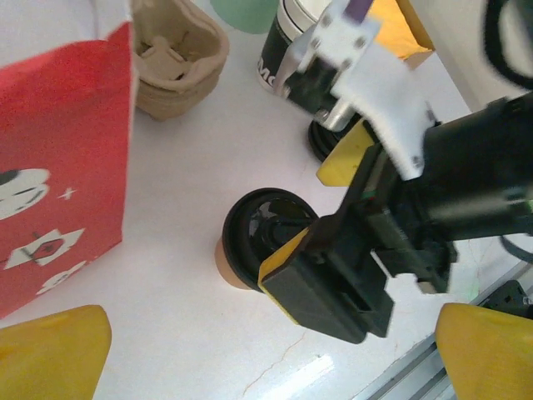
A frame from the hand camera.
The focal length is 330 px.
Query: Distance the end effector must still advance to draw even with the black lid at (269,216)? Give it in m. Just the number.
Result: 0.158
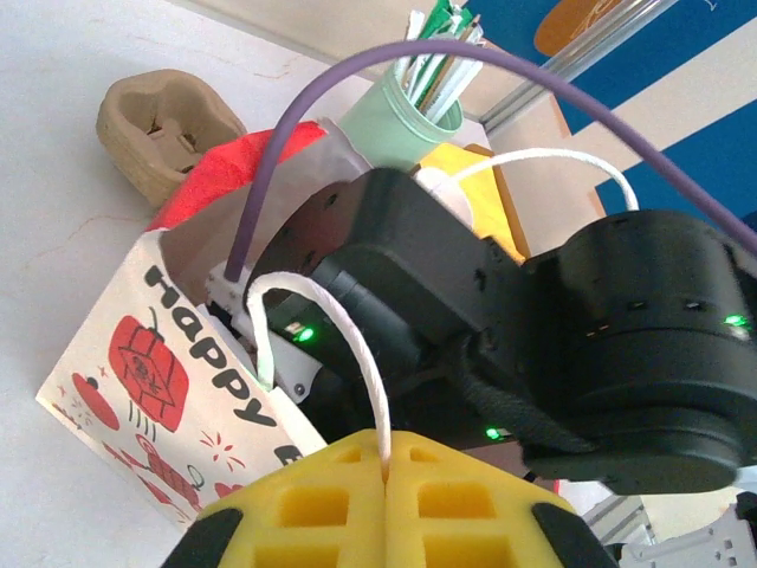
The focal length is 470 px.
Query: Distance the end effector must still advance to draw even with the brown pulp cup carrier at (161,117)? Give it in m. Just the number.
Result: 0.365
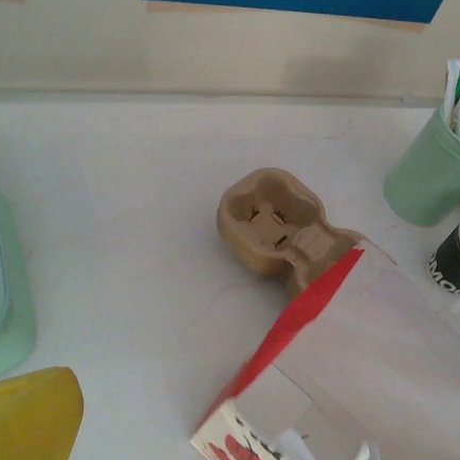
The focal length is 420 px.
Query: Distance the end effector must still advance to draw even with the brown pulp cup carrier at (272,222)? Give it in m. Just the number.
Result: 0.381
